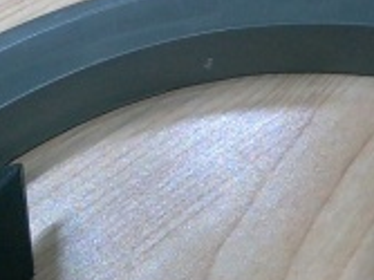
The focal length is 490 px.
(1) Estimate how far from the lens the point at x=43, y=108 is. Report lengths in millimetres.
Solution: 107 millimetres
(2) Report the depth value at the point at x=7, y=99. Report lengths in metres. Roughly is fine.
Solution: 0.10 metres
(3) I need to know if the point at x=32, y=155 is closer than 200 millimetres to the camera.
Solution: Yes
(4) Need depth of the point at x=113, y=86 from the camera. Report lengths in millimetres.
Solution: 114 millimetres
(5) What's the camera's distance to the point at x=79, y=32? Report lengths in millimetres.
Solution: 107 millimetres
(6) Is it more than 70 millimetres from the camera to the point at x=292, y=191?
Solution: Yes
